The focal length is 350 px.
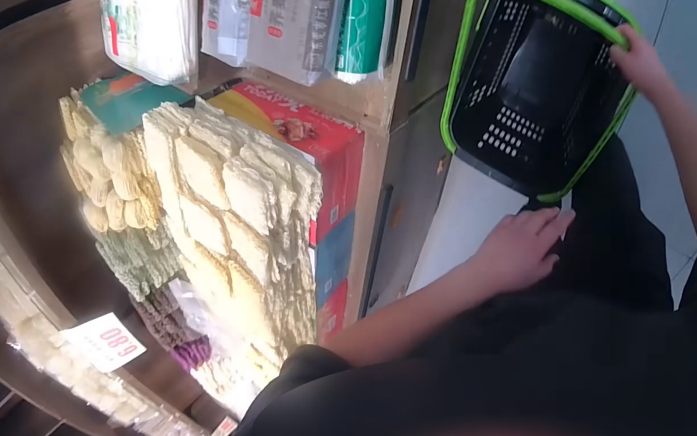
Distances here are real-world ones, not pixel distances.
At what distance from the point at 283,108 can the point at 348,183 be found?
0.670 feet

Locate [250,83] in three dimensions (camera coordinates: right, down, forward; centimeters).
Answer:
(-22.9, -30.1, 73.8)

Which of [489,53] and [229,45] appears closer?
[229,45]

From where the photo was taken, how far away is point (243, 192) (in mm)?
529

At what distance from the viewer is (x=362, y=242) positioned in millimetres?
837

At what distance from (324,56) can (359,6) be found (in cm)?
8.8

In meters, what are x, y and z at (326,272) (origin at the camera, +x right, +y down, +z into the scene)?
(-0.054, 0.132, 0.839)

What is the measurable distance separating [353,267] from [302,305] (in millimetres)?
180

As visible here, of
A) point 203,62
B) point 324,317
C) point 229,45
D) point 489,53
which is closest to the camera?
point 229,45

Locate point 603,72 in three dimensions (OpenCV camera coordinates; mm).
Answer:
(752, -410, 763)

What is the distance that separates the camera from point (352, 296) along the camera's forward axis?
998mm

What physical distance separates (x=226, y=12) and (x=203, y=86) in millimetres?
245

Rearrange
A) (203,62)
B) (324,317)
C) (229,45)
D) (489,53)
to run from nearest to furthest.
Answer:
1. (229,45)
2. (203,62)
3. (489,53)
4. (324,317)

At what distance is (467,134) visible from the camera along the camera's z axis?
86.9 cm

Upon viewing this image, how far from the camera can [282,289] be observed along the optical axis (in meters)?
0.697

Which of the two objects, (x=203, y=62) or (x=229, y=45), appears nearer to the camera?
(x=229, y=45)

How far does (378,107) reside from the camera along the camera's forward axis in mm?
613

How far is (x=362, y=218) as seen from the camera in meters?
0.797

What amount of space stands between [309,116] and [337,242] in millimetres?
305

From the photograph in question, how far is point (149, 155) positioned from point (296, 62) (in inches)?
14.92

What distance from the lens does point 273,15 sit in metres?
0.428

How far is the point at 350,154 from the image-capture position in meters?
0.656
